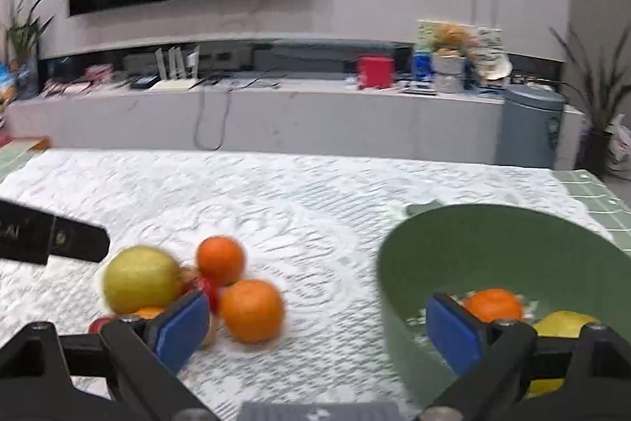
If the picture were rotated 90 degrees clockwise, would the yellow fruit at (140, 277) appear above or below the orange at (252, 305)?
above
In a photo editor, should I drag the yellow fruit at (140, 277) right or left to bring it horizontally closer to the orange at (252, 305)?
right
